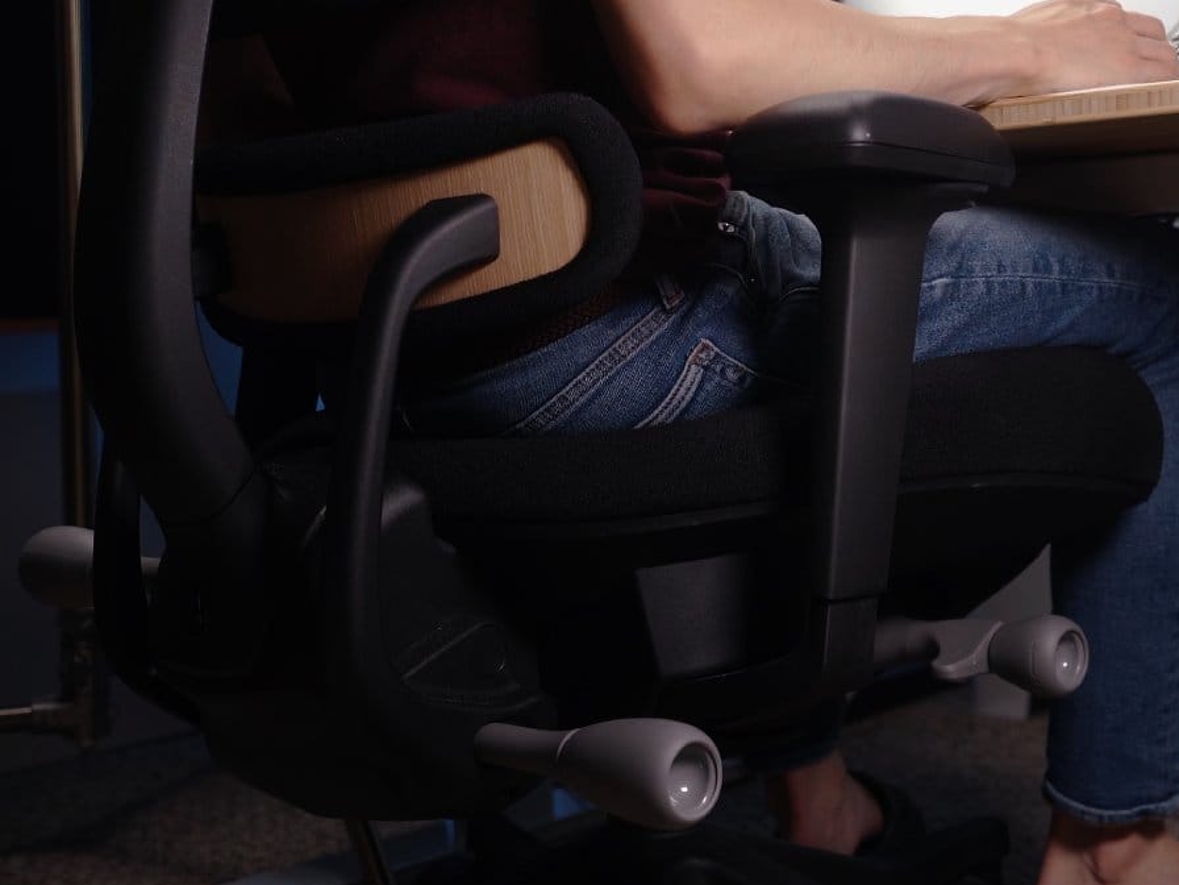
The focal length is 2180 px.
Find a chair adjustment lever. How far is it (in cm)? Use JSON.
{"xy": [616, 767], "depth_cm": 101.4}
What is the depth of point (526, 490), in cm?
107.7
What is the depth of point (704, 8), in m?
1.115
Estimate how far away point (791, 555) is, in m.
1.119
